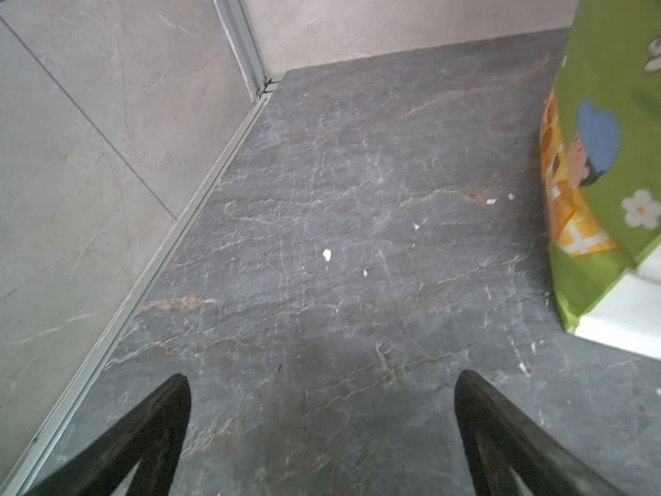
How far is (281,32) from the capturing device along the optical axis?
1.405 ft

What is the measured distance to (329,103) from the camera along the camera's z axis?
1.142 ft

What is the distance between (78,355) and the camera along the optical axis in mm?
263

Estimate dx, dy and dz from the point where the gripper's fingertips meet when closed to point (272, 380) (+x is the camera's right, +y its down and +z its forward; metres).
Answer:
(-0.033, 0.029, 0.077)

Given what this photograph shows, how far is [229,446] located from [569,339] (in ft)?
0.636

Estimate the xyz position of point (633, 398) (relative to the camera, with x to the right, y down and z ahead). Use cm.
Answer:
(14.1, 6.5, 13.7)

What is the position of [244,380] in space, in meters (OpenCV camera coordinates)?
(-0.055, 0.077, 0.177)

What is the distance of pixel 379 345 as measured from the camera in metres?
0.172

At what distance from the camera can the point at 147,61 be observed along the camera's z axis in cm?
30.0

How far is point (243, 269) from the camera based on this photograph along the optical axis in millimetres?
228

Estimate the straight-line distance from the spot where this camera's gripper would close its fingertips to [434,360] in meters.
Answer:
0.091

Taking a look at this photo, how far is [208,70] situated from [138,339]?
35.4cm

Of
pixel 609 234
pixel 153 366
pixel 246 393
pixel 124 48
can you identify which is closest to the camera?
pixel 609 234

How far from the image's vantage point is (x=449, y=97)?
300 millimetres

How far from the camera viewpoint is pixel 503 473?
0.083 m

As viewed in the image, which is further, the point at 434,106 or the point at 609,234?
the point at 434,106

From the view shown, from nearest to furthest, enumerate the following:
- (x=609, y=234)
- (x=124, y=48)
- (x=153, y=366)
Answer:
1. (x=609, y=234)
2. (x=153, y=366)
3. (x=124, y=48)

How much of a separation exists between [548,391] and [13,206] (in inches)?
14.79

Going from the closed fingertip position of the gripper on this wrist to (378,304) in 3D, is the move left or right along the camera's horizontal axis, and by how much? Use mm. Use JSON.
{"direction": "right", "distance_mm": 35}

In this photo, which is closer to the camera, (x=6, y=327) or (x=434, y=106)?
(x=6, y=327)

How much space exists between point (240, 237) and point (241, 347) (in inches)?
3.75

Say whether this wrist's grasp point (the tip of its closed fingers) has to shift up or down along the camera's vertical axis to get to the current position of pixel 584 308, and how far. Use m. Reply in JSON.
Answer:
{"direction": "up", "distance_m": 0.019}

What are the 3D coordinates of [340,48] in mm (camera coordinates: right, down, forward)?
(15, -294, 424)

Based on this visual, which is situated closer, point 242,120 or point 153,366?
point 153,366

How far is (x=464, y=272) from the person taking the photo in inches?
7.36

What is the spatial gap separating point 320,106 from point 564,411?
1.130 feet

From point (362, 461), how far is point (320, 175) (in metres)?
0.214
